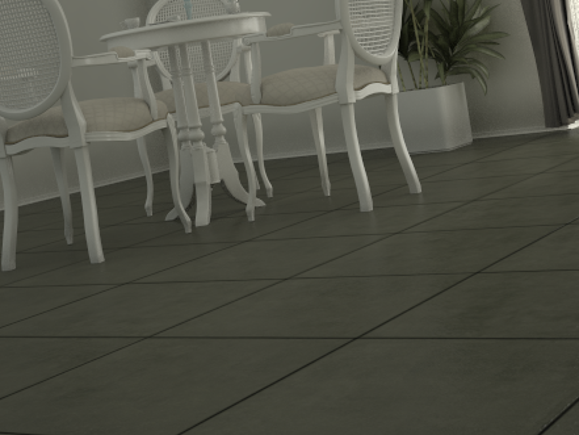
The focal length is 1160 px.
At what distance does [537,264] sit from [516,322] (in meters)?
0.57

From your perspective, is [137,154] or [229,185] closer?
[229,185]

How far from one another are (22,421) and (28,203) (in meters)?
5.09

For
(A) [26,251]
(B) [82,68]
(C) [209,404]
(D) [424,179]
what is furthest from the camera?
(B) [82,68]

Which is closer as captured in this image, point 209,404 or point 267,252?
point 209,404

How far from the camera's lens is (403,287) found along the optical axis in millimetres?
2924

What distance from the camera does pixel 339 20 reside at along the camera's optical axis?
4309 mm

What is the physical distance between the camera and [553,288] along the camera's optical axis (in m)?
2.64

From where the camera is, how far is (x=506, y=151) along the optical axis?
5.83 m

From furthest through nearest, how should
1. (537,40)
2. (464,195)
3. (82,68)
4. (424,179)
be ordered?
(82,68)
(537,40)
(424,179)
(464,195)

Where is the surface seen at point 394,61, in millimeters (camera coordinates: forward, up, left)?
(4665, 630, -426)

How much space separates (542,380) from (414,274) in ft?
3.60

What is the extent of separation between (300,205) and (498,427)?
3180mm

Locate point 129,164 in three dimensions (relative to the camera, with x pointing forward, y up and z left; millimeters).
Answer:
(7973, 361, 1089)

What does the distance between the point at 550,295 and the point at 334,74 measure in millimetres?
2077

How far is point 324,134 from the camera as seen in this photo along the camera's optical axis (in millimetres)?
7513

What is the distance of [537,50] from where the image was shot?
6391mm

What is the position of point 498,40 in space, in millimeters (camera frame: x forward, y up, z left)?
(6695, 1029, -1224)

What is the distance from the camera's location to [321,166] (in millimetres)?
5067

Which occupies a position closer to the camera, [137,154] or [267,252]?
[267,252]

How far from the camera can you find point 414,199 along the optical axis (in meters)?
4.57

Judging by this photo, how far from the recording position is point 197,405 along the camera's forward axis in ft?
7.15

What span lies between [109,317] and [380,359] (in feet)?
3.54
